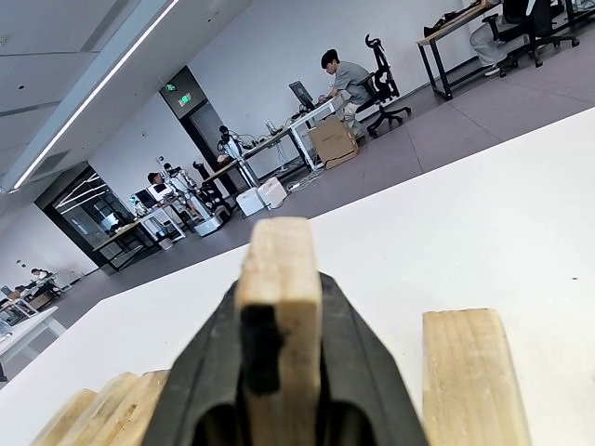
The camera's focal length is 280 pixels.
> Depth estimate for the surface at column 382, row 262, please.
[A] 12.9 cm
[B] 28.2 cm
B
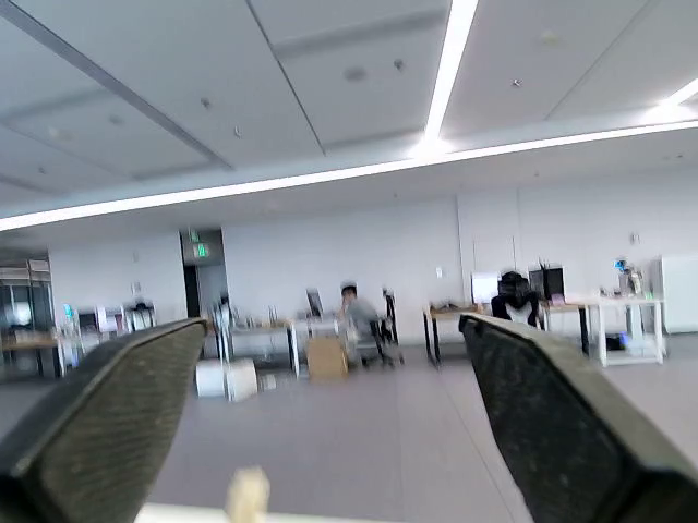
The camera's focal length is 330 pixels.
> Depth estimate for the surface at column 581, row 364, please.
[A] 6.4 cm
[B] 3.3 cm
A
